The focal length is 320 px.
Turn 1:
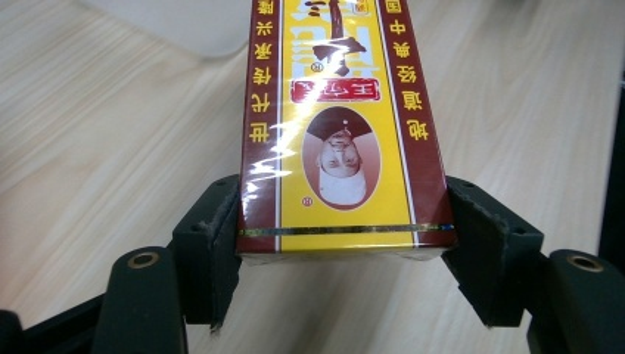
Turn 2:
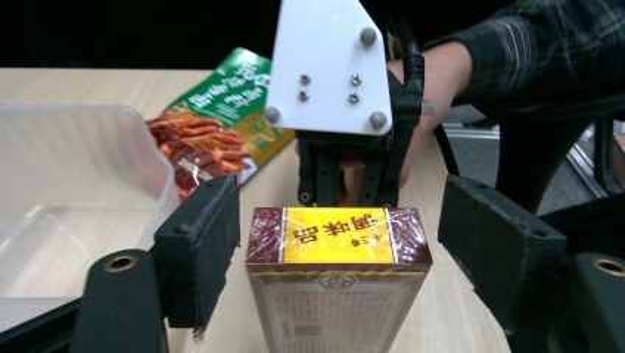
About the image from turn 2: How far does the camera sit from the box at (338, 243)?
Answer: The box at (338, 243) sits about 3 in away.
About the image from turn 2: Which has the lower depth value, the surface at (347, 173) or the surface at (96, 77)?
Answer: Going with the surface at (347, 173).
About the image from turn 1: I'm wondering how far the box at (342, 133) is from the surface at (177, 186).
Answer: ~4 in
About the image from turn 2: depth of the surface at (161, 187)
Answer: Around 10 in.
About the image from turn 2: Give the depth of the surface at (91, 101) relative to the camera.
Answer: I'd estimate 16 in.
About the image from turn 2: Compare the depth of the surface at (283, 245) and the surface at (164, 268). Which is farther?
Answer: The surface at (283, 245) is deeper.
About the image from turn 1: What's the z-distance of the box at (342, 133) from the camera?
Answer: Its depth is about 4 in.
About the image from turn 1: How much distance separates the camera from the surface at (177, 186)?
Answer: 6 in or so.
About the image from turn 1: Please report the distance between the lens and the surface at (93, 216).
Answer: Looks like 6 in.
